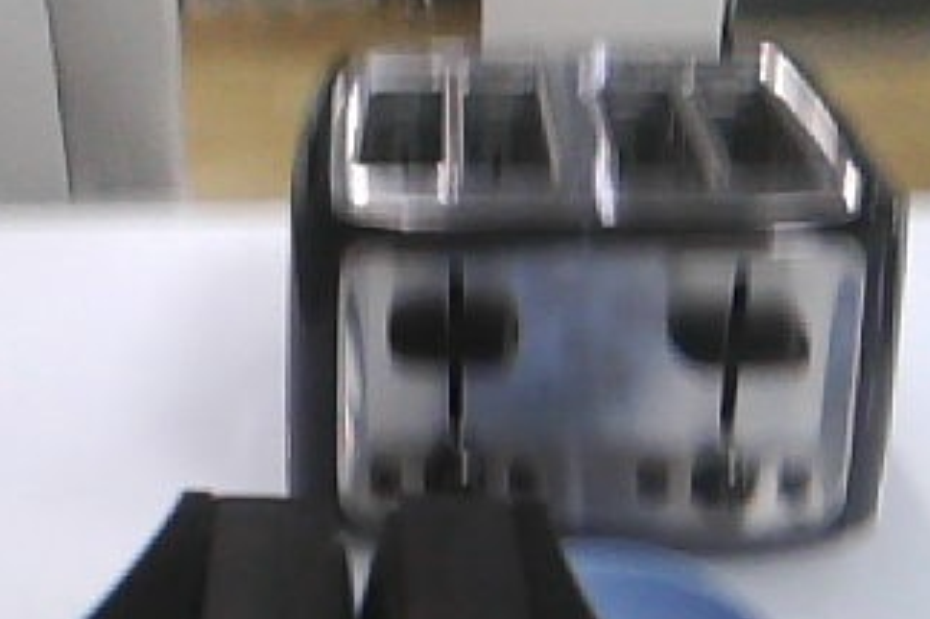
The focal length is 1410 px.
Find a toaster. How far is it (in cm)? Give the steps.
Pixel: (597, 277)
Endpoints: (290, 289), (898, 299)
Apparent size = √((898 - 290)² + (299 - 289)²) = 608 px
Physical size ≈ 24.7 cm
Distance from the camera = focal length · physical size / apparent size = 1410 · 24.7 / 608 = 57.3 cm
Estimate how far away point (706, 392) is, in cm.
59.3
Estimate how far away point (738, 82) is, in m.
0.695
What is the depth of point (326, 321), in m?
0.582
